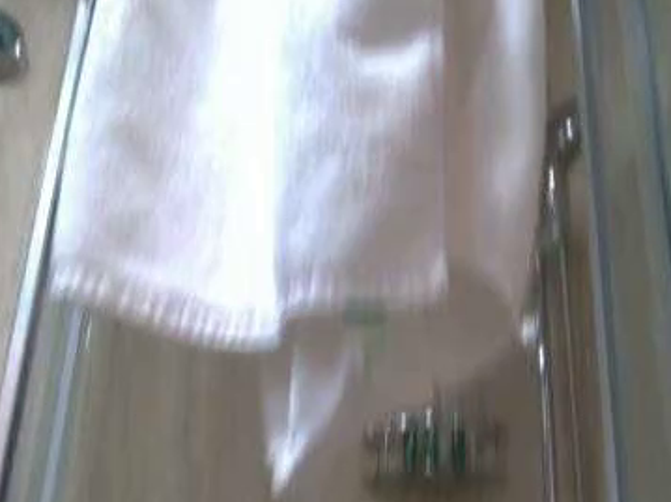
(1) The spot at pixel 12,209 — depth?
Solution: roughly 1129 mm
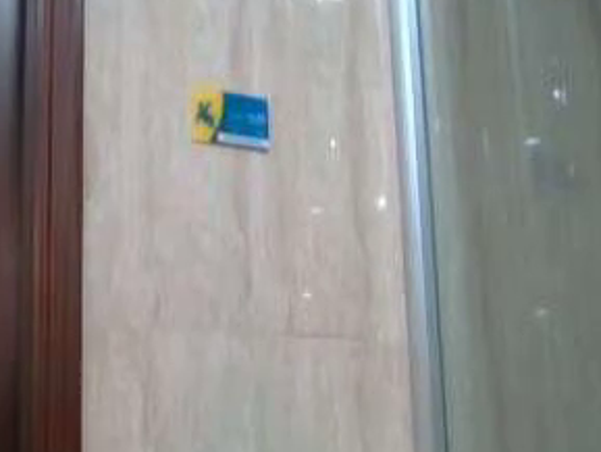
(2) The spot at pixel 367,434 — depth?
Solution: roughly 1012 mm
